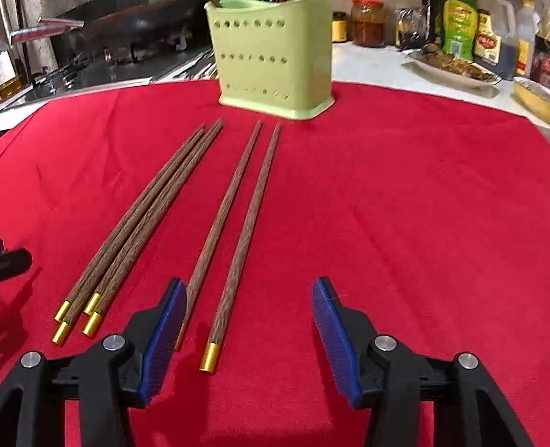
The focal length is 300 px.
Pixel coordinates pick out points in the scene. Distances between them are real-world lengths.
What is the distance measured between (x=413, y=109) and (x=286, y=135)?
0.183 meters

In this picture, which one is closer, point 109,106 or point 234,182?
point 234,182

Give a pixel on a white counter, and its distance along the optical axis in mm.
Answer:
(389, 65), 520 mm

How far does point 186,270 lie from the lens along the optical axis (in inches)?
6.94

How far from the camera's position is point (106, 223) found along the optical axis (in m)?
0.208

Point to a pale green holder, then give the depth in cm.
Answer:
(269, 59), 28.5 cm

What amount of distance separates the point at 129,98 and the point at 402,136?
416 mm

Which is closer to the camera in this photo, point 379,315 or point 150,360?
point 150,360

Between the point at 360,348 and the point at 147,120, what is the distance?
36.9 centimetres

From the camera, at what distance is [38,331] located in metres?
0.138

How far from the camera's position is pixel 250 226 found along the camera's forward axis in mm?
196

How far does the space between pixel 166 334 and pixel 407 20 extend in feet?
2.709

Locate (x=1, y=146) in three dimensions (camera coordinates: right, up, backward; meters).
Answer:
(-0.513, 0.141, -0.366)

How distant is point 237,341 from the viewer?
143mm

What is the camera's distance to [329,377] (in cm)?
12.8

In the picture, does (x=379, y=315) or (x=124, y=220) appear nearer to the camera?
(x=379, y=315)

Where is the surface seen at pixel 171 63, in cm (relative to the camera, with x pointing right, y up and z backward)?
(-22.2, 35.3, -55.5)

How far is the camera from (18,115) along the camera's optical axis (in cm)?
58.1

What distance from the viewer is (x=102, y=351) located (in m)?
0.067
